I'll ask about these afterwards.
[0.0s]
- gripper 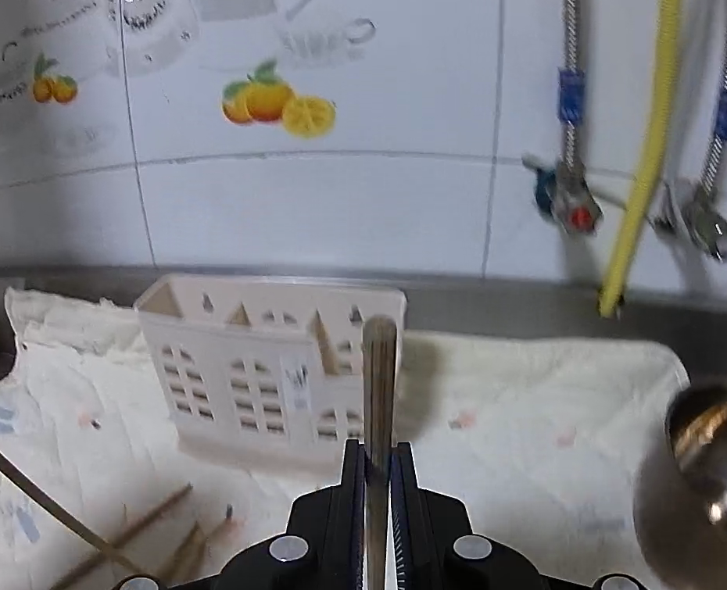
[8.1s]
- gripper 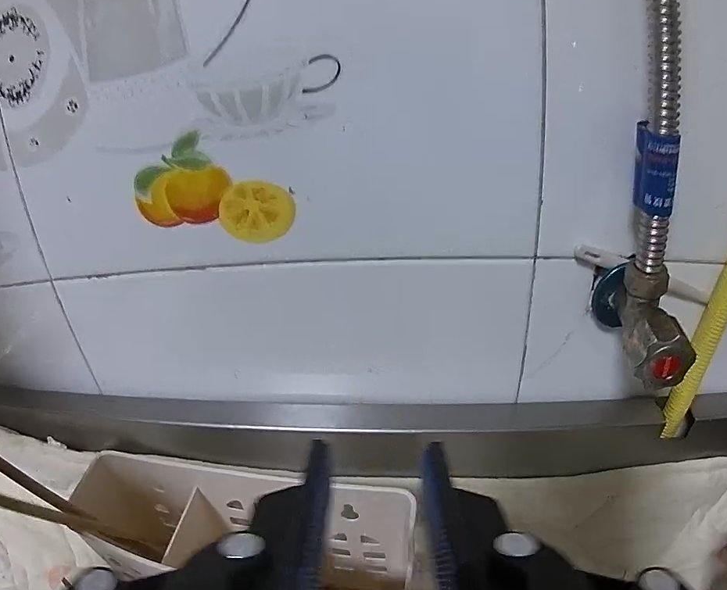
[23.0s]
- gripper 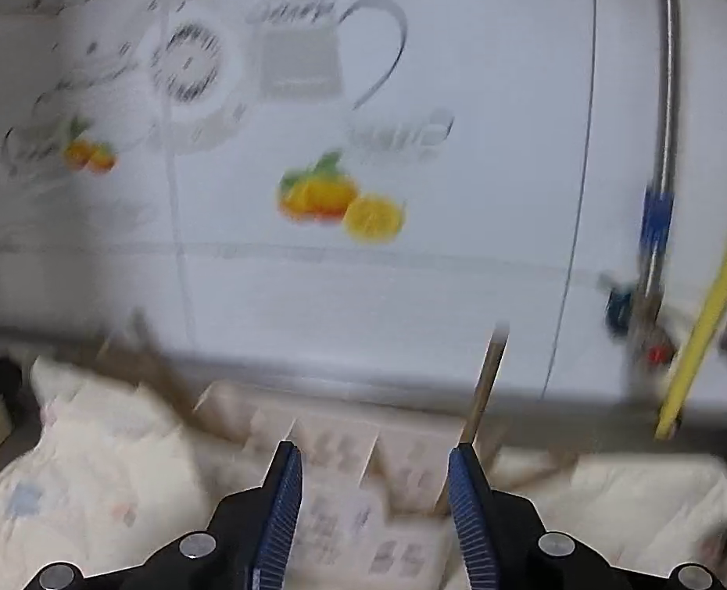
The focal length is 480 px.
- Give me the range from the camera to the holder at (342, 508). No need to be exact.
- 28 centimeters
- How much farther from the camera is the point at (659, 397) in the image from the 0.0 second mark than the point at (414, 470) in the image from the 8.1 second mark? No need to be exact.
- 8 centimeters
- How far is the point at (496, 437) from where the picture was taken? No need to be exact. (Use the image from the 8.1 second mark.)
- 30 centimeters
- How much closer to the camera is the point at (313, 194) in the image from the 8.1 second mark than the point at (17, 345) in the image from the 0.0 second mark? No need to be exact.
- 23 centimeters
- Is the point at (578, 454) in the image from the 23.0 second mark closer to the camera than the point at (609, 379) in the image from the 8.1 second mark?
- No
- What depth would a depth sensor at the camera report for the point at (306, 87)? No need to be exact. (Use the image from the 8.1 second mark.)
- 23 centimeters
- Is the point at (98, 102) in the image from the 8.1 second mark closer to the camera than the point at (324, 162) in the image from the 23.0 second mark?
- Yes
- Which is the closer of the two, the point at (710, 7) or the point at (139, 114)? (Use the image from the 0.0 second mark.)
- The point at (710, 7)
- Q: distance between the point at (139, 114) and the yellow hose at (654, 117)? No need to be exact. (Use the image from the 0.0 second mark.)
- 45 centimeters
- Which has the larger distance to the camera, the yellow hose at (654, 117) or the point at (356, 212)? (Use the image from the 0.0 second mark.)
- The point at (356, 212)
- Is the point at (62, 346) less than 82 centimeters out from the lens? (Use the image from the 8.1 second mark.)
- Yes
